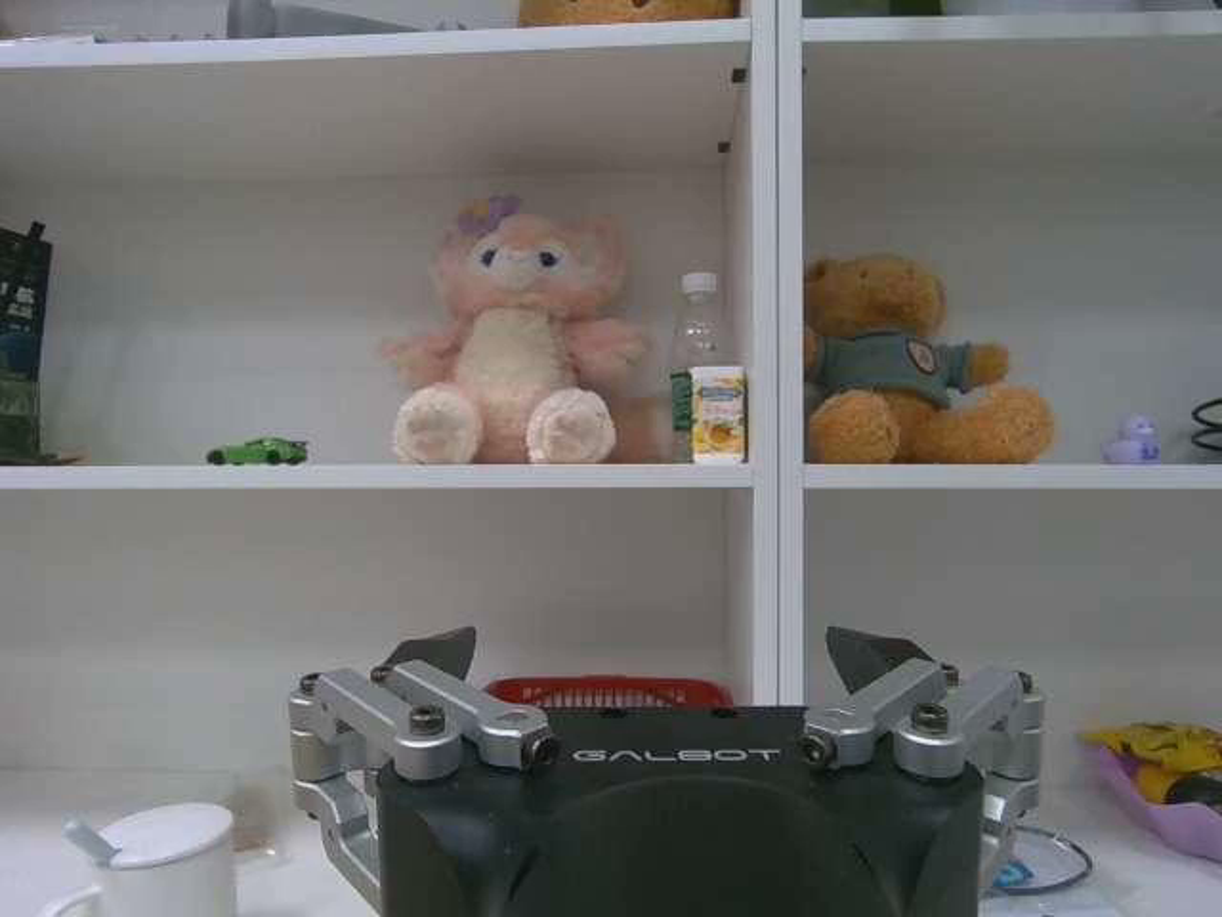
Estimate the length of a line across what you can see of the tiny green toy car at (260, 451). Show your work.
Physical size ≈ 8.1 cm
Edges: (209, 451), (306, 451)
Size in the image = 306 − 209 = 97 px
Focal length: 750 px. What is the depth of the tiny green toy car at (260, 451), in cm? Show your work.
Distance = focal length × physical size ÷ size in the image = 750 × 8.1 ÷ 97 = 62.6 cm
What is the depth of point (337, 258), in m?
0.833
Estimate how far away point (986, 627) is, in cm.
80.9
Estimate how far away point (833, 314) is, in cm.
73.7
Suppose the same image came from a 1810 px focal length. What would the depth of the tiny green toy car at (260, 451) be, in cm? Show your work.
Distance = focal length × physical size ÷ size in the image = 1810 × 8.1 ÷ 97 = 151.1 cm
